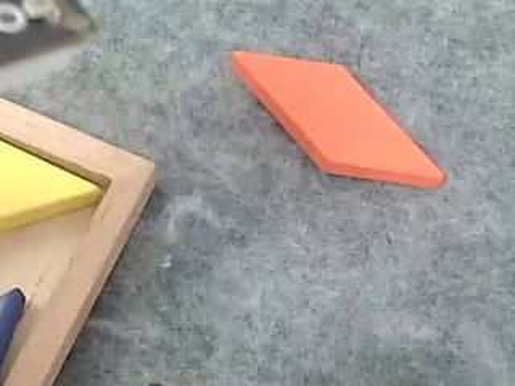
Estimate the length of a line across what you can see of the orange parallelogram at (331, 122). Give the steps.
Physical size: about 2.8 cm
Edges: (303, 149), (367, 90)
Size in pixels = sqrt((367 - 303)^2 + (149 - 90)^2) = 87 px
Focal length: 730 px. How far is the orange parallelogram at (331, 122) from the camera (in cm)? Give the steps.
Distance from the camera = focal length * physical size / size in pixels = 730 * 2.8 / 87 = 23.5 cm
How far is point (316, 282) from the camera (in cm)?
21.3
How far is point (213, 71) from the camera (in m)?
0.236
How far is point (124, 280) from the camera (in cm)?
21.3
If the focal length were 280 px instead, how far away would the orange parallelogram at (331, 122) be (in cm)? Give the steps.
Distance from the camera = focal length * physical size / size in pixels = 280 * 2.8 / 87 = 9.0 cm
